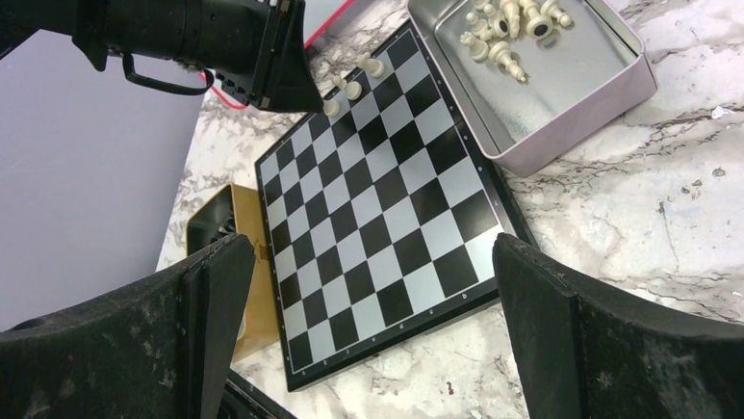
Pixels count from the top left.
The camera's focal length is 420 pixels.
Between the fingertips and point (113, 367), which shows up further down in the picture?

point (113, 367)

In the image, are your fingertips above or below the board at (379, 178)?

below

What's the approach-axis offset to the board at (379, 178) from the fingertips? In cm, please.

18.0

